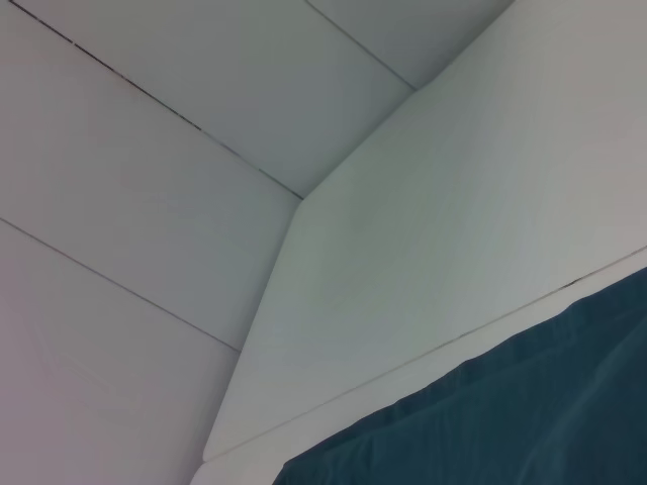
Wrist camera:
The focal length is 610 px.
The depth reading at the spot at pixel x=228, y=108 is 117.2 cm.
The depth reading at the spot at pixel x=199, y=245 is 115.1 cm.
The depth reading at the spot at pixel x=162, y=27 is 105.9 cm.
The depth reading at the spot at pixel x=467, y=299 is 56.3 cm.
